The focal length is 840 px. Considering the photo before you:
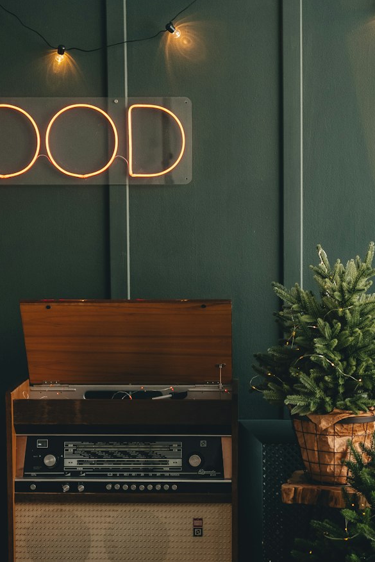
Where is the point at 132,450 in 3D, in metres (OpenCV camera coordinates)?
(-0.20, 0.61, 3.00)

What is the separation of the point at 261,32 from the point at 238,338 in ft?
4.18

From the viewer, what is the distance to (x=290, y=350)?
2915 millimetres

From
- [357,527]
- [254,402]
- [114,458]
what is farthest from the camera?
[254,402]

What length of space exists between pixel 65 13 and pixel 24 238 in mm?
940

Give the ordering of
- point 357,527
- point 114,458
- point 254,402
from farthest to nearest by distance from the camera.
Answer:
point 254,402, point 114,458, point 357,527

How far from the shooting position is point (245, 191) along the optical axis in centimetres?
356

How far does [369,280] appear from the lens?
10.7ft

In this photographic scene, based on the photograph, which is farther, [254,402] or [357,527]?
[254,402]

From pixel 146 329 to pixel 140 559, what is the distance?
2.79ft

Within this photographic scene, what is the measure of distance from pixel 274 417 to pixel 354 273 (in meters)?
0.91

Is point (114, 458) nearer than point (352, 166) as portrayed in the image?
Yes

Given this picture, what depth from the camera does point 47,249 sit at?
11.7 ft

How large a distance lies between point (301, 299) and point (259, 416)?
79 cm

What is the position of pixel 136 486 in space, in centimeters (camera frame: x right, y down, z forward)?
(-18, 74, 298)

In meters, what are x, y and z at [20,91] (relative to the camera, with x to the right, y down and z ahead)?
(-0.69, -0.78, 3.58)

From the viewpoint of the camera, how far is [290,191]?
3.54 meters

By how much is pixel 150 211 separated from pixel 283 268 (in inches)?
23.9

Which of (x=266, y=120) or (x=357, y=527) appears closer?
(x=357, y=527)

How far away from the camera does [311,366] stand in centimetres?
284

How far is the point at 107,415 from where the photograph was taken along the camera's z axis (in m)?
2.99

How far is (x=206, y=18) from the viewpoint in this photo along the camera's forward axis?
141 inches

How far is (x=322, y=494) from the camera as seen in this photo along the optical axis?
282 centimetres
